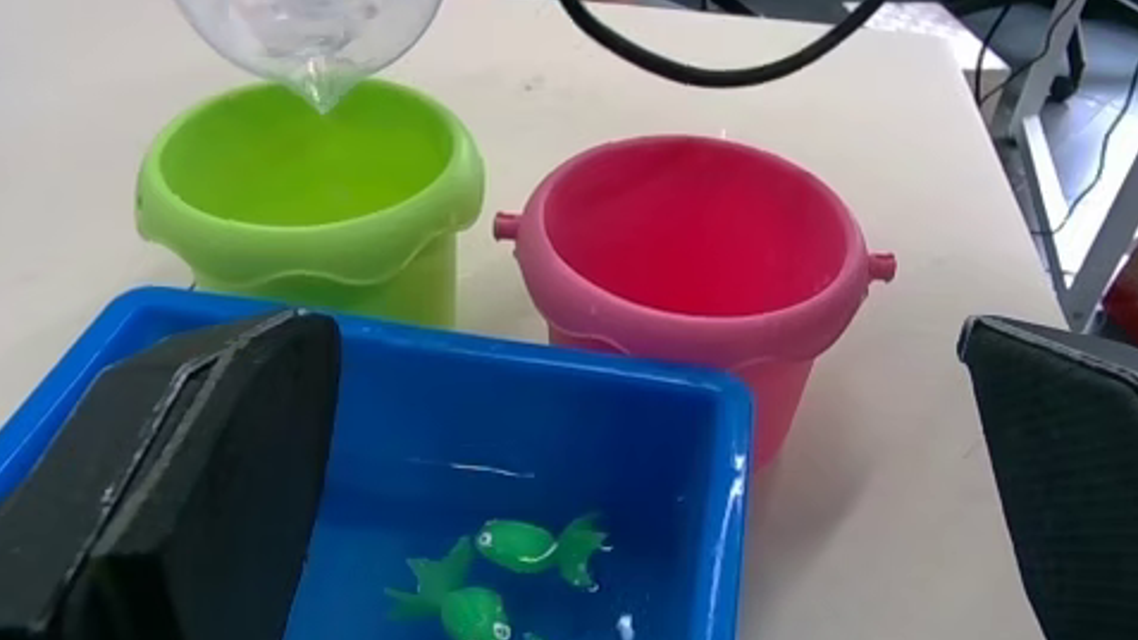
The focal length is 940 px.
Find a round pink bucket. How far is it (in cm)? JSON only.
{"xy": [683, 249], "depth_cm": 37.3}
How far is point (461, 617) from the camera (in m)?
0.273
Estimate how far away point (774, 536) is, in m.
0.329
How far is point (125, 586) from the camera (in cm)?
5.8
